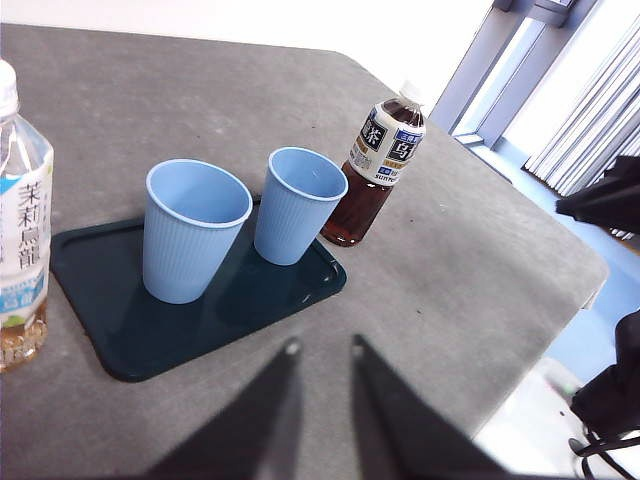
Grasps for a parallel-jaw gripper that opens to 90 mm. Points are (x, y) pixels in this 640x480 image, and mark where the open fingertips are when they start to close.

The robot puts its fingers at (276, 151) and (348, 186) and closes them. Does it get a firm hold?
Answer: No

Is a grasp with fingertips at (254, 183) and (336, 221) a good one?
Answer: Yes

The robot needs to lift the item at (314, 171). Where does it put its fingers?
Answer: [[260, 171], [340, 207]]

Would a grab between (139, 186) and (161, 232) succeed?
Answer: No

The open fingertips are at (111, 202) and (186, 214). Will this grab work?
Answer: Yes

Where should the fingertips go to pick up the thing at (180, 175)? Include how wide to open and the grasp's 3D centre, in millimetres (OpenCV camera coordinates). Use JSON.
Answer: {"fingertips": [[143, 191], [248, 222]], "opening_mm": 90, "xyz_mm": [-112, -29, 392]}

